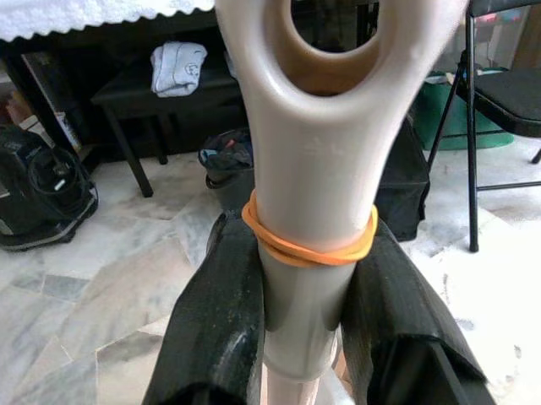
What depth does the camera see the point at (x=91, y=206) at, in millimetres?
1318 mm
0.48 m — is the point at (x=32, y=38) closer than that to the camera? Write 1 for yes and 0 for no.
0
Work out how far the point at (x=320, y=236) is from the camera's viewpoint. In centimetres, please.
6.0 cm
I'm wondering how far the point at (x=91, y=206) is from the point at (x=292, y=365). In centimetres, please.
141.1 cm
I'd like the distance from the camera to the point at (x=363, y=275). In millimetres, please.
74 mm
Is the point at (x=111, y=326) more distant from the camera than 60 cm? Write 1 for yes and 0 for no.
1
